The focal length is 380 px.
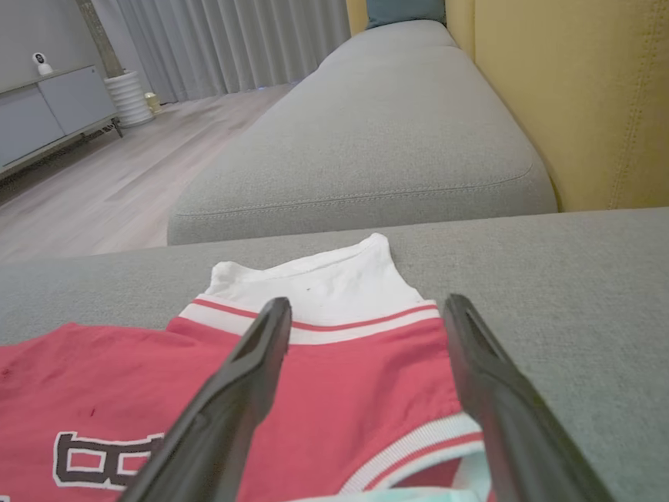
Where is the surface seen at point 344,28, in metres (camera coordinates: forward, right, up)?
(3.267, 0.088, 1.845)

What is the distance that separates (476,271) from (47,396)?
265 mm

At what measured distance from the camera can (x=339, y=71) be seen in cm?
111.4

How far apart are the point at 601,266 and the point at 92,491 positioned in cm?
29.6

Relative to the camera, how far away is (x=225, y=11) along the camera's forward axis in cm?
335.9

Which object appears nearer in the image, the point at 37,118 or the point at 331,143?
the point at 331,143

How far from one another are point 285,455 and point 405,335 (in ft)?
0.259

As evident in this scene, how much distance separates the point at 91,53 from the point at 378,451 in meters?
3.883

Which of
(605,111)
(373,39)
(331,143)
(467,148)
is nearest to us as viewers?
(605,111)

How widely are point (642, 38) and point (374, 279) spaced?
1.069 ft

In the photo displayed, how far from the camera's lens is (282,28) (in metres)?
3.350

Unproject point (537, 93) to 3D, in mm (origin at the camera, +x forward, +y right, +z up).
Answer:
(560, 304, 236)

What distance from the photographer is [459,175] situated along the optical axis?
46.7cm

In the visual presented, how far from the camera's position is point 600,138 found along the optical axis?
0.393 meters

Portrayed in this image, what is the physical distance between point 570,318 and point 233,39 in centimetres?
390.9

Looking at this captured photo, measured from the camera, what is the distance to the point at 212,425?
0.226ft

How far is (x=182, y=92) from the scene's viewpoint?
379.0 centimetres

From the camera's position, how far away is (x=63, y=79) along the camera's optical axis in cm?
252.7

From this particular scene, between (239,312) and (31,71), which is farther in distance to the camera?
(31,71)

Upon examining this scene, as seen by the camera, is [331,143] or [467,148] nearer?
[467,148]

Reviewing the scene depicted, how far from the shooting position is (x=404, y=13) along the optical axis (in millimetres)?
2257

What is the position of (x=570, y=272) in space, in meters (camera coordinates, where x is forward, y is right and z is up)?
(0.222, 0.145, -0.013)

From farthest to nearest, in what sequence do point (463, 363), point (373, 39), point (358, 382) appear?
1. point (373, 39)
2. point (358, 382)
3. point (463, 363)
